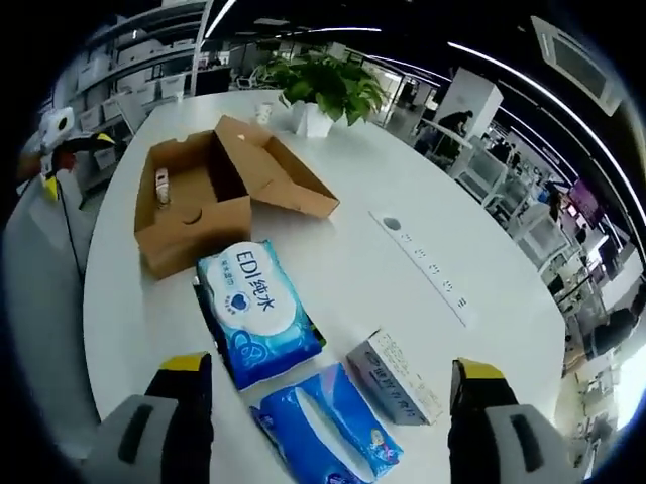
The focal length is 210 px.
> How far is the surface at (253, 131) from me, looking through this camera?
42.0cm from the camera.
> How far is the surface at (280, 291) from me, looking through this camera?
19.7cm from the camera.
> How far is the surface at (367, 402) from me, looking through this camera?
20.6cm from the camera.
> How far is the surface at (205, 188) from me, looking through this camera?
35.2cm from the camera.
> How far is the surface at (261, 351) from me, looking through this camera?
16.6cm from the camera.
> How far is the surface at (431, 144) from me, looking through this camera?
338.8cm from the camera.
